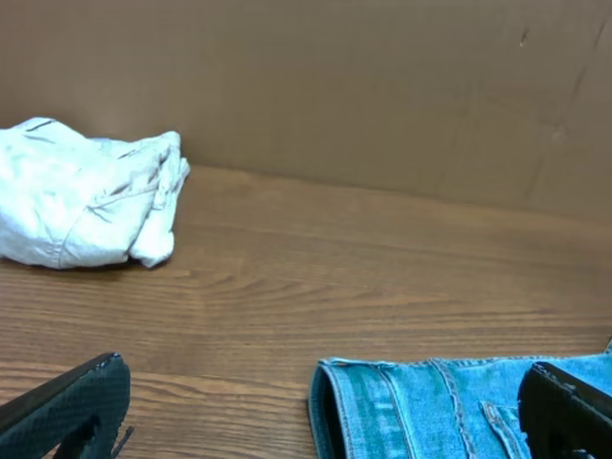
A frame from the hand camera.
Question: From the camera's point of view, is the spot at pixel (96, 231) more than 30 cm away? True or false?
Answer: true

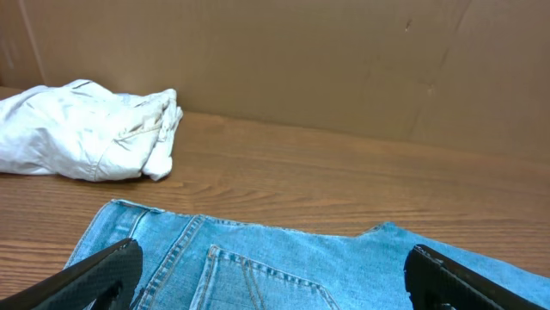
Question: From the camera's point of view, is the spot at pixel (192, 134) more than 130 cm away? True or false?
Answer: false

